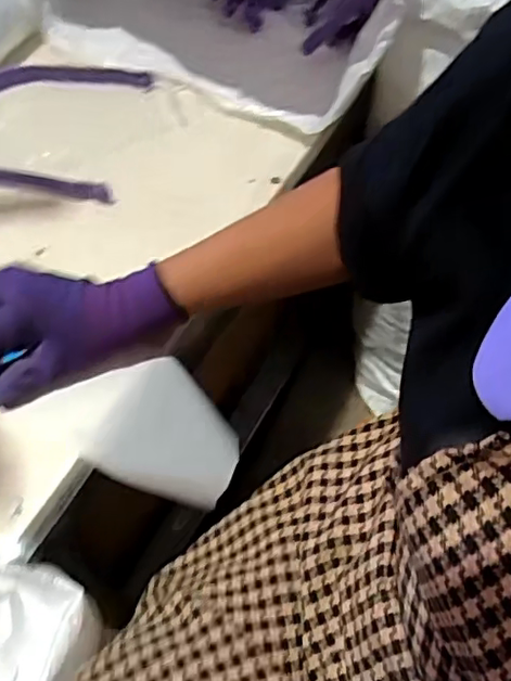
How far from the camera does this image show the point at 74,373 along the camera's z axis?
0.521 meters

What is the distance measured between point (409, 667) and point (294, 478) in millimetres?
185

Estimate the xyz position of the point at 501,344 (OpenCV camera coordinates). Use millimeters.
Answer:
(98, 2, 255)

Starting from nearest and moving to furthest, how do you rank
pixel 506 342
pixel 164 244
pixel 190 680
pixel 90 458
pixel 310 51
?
1. pixel 506 342
2. pixel 190 680
3. pixel 90 458
4. pixel 164 244
5. pixel 310 51

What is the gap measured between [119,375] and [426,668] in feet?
1.032

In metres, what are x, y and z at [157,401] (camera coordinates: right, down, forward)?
(-0.080, 0.051, 0.537)

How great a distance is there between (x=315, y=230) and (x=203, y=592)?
11.12 inches

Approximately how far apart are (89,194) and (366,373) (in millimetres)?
551

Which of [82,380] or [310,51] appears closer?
[82,380]

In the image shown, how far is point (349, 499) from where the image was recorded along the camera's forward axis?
45.7 cm

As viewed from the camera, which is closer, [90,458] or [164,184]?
[90,458]

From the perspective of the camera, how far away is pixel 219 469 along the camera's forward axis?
540 mm

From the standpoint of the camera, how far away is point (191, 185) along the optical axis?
0.688 metres

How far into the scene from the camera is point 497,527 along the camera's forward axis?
26.1 cm

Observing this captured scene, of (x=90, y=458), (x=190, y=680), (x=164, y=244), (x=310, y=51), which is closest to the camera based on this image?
(x=190, y=680)

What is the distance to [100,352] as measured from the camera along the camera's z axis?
52.3 cm

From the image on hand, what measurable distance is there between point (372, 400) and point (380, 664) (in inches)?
25.93

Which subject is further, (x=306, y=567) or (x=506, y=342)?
(x=306, y=567)

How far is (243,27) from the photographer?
33.23 inches

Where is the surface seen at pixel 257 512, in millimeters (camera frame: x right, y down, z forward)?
(2, 137, 512)

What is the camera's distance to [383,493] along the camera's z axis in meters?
0.435

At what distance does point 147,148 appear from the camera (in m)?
0.706

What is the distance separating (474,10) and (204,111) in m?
0.295
